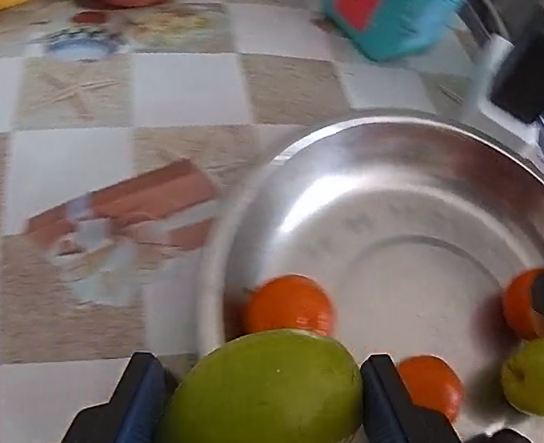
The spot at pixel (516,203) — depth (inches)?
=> 10.4
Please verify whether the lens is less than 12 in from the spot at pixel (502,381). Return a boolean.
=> True
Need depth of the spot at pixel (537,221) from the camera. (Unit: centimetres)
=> 26.1
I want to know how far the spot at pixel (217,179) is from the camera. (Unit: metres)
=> 0.245
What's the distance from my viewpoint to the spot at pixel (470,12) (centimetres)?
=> 41.2
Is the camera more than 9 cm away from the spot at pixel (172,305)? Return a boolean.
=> True
